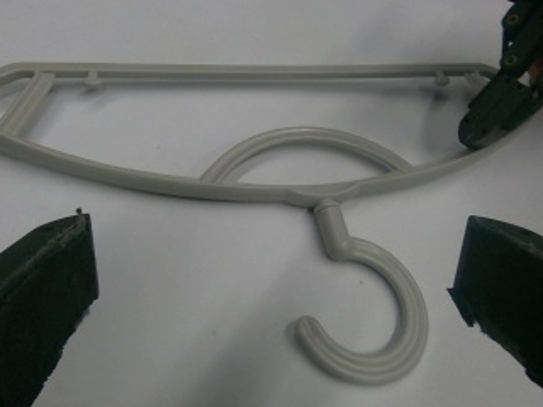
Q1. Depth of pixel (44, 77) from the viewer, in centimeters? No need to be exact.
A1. About 21 cm.

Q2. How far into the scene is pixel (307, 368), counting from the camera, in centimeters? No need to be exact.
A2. About 15 cm.

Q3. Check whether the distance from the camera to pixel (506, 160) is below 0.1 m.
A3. No.

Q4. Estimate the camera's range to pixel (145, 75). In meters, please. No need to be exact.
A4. About 0.23 m.

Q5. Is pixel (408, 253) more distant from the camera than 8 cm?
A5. Yes.

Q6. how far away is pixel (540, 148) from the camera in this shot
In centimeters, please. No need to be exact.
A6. About 27 cm.

